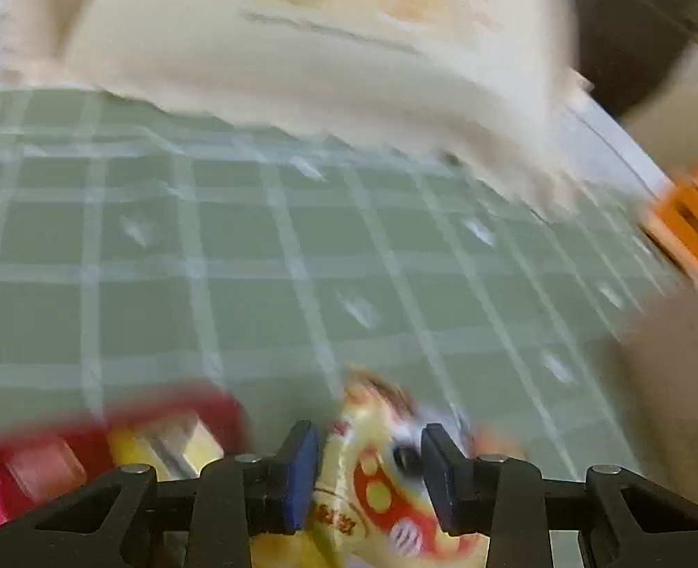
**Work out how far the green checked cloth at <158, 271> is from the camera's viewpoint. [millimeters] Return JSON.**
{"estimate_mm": 209}

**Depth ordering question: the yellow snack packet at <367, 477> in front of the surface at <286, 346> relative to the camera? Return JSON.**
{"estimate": true}

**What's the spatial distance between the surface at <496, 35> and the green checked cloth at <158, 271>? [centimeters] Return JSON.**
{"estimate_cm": 27.4}

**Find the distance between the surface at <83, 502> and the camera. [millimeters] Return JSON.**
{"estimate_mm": 77}

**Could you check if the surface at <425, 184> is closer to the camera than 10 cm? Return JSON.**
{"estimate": false}

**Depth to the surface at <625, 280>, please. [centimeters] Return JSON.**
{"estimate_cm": 33.4}

